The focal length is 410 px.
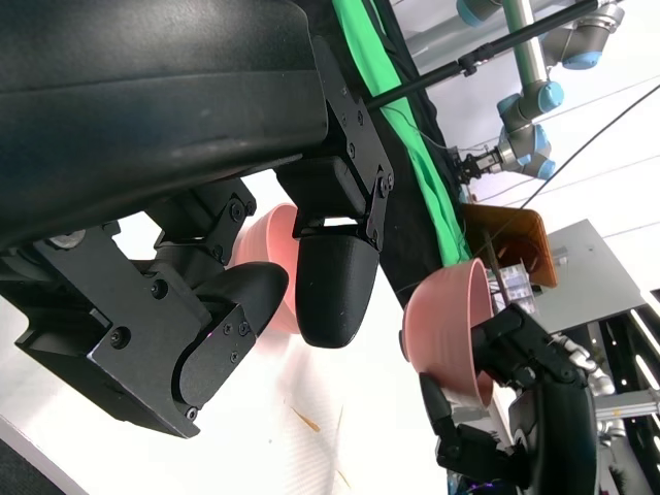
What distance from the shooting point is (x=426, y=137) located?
1.18 meters

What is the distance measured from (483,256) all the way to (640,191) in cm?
179.1

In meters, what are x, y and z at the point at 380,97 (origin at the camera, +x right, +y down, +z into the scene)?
(0.092, -0.312, 0.849)

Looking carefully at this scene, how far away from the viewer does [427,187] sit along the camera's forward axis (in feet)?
3.08

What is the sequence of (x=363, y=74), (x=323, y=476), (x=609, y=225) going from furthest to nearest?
(x=609, y=225), (x=363, y=74), (x=323, y=476)

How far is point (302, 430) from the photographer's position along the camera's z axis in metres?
0.36

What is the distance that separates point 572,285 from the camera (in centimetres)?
162.3

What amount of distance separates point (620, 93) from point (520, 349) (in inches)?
98.85

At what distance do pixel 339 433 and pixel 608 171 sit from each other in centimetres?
256.7

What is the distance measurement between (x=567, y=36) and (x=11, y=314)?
8.499 feet

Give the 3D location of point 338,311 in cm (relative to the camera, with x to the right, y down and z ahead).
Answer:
(0.1, 2.2, 13.8)

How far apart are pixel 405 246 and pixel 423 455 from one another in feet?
1.59

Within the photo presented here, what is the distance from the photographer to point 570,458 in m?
0.24

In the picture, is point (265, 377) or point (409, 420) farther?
point (409, 420)

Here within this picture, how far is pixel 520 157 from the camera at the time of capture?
1533 millimetres

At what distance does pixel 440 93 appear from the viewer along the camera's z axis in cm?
230.1

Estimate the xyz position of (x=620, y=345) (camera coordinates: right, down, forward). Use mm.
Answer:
(2337, 809, 3322)

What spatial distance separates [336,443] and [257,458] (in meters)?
0.13

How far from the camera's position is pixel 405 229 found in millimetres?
965

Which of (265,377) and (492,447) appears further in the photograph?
(265,377)

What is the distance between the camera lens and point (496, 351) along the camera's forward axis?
292 mm

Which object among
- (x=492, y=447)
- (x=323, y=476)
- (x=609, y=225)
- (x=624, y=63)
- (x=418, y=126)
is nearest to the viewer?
(x=492, y=447)
